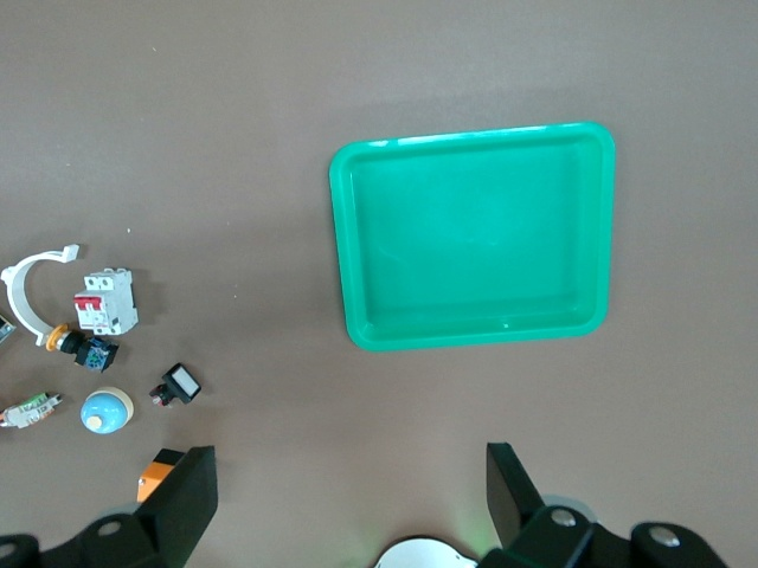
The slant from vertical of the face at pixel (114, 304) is 5°.
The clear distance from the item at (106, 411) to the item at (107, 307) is 112 mm.
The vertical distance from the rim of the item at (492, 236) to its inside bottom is 24 mm.
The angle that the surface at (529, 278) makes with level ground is 0°.
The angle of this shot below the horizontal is 74°.
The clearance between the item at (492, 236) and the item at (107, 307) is 272 mm.
